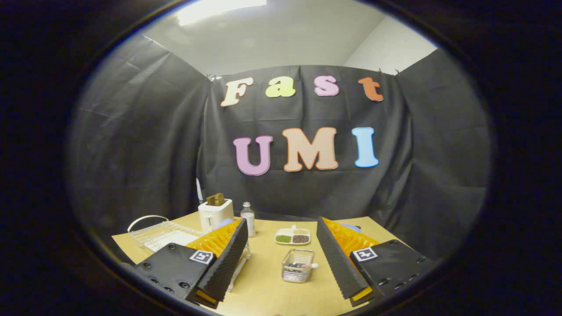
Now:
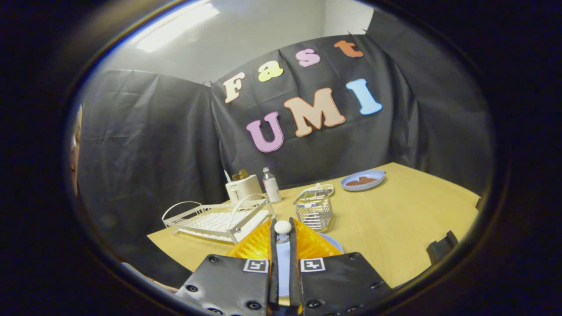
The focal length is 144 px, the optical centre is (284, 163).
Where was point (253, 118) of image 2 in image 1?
[244, 134]
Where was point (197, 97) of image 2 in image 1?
[194, 90]
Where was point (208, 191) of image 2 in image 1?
[175, 199]
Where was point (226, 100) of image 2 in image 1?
[223, 103]
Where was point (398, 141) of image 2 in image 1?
[379, 197]
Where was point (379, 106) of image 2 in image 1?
[375, 161]
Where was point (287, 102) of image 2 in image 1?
[286, 131]
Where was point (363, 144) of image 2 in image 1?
[345, 193]
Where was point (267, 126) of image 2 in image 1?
[256, 148]
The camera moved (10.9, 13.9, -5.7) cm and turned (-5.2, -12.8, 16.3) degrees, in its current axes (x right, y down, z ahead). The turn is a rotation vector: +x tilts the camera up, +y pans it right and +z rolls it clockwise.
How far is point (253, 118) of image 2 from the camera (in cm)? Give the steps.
In image 1: (244, 134)
Lens distortion: too large to triangulate
Depth by eye ≈ 106.9 cm
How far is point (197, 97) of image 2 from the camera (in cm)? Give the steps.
In image 1: (194, 90)
Lens distortion: too large to triangulate
Depth by eye ≈ 103.3 cm
